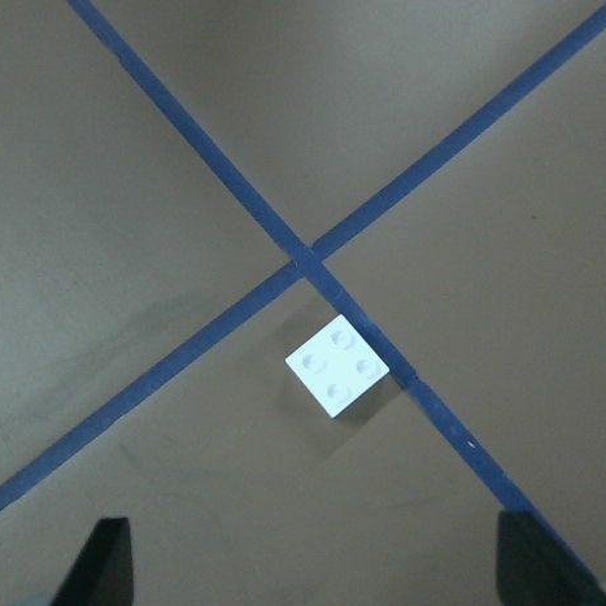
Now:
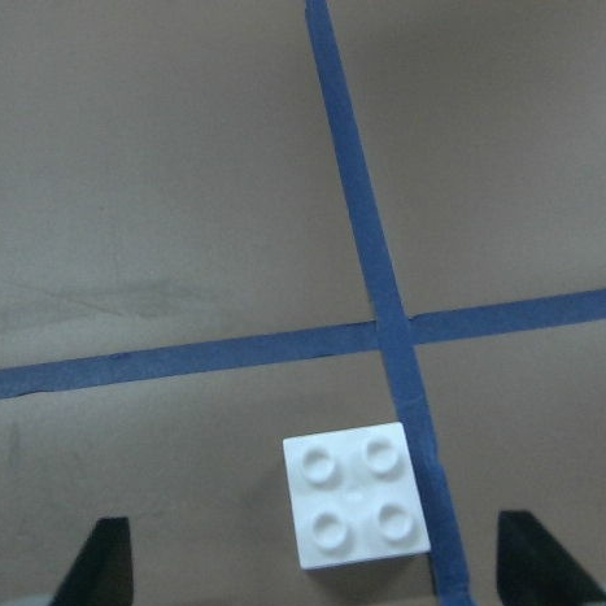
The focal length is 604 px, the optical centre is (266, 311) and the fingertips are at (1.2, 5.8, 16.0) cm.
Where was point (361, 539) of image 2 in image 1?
[353, 386]
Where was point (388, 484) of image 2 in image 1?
[352, 351]
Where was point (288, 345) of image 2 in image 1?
[251, 303]
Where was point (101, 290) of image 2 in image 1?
[114, 334]
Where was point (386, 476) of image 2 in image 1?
[348, 347]
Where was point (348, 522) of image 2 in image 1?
[343, 382]
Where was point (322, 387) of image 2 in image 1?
[285, 316]
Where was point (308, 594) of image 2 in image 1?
[340, 429]
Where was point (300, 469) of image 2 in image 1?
[303, 370]
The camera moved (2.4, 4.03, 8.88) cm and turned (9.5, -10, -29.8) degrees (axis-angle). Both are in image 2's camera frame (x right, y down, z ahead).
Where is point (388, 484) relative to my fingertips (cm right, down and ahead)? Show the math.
In image 1: (352, 351)
Lens distortion: small
Corrected for the turn = (352, 351) rotated by (-9.5, 10, 29.8) degrees = (402, 521)
Shift in y = 521 - 484 = 37 px
Pixels from centre = 521 - 311 = 210 px
Depth = (focal length × move down - pixels from centre × move ahead) / shift = (604 × 4.03 - 210 × 8.88) / 37 = (2434.12 - 1864.8) / 37 = 569.32 / 37 = 15.4 cm
Right of the camera = (x - centre x) × depth / focal length = (388 - 266) × 15.4 / 604 = 3.1 cm
Down from the camera = (y - centre y) × depth / focal length = (484 - 311) × 15.4 / 604 = 4.4 cm
Offset = (right, down, depth) - fingertips = (3.1, 4.4, 15.4) - (1.2, 5.8, 16.0) = (1.9, -1.4, -0.6) cm
Between the fingers? maybe
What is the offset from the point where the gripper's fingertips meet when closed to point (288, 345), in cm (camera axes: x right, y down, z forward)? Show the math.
In image 1: (251, 303)
Lens distortion: small
Corrected for the turn = (251, 303) rotated by (-9.5, 10, 29.8) degrees = (333, 421)
Shift in y = 421 - 345 = 76 px
Pixels from centre = 421 - 311 = 110 px
Depth = (focal length × move down - pixels from centre × move ahead) / shift = (604 × 4.03 - 110 × 8.88) / 76 = (2434.12 - 976.8) / 76 = 1457.32 / 76 = 19.2 cm
Right of the camera = (x - centre x) × depth / focal length = (288 - 266) × 19.2 / 604 = 0.7 cm
Down from the camera = (y - centre y) × depth / focal length = (345 - 311) × 19.2 / 604 = 1.1 cm
Offset = (right, down, depth) - fingertips = (0.7, 1.1, 19.2) - (1.2, 5.8, 16.0) = (-0.5, -4.7, 3.2) cm
Between the fingers? no
